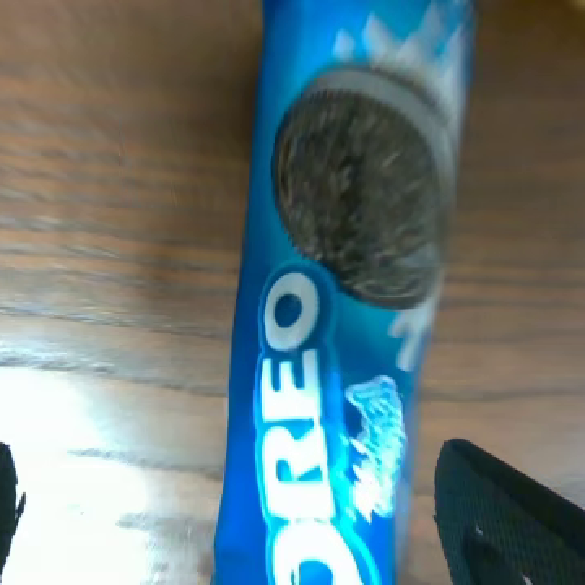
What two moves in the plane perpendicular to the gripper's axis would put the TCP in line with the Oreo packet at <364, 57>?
Right 2.5 centimeters, then up 7.0 centimeters.
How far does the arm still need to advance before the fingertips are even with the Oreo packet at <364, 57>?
Roughly 2.5 centimeters.
